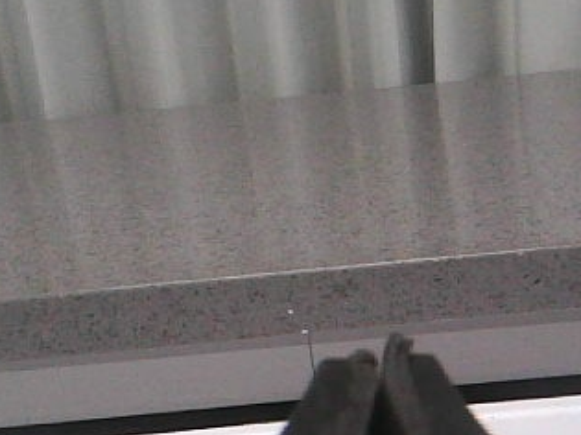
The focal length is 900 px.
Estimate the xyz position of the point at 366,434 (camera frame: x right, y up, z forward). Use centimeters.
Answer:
(0.8, -2.4, 10.1)

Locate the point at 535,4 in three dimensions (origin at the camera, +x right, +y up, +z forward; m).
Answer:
(0.297, 0.259, 1.075)

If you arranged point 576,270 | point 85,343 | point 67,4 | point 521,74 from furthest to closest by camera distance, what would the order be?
point 67,4 > point 521,74 > point 85,343 > point 576,270

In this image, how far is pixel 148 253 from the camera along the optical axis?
1.945 ft

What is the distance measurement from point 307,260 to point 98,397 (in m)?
0.152

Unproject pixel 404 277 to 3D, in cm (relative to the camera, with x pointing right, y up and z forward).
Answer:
(6.5, -3.4, 51.5)

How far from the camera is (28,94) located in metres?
1.201

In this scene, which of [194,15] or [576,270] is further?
[194,15]

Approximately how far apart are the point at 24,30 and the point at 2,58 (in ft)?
0.206

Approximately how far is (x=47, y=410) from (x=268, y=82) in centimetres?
66.9

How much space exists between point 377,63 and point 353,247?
2.056 feet

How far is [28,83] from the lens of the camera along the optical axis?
3.907 feet

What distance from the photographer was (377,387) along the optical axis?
0.113 m

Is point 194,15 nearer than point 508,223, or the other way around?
point 508,223

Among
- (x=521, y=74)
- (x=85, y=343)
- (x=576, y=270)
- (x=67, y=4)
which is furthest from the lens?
(x=67, y=4)

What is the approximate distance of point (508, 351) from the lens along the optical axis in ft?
1.735

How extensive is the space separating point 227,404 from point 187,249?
0.103 m

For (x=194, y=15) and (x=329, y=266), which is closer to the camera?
(x=329, y=266)

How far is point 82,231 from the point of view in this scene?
66.1 centimetres

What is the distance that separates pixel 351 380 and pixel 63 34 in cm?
110.9

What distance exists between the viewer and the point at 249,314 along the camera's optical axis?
0.532 metres

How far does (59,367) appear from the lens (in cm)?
55.5

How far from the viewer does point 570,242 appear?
1.652 ft
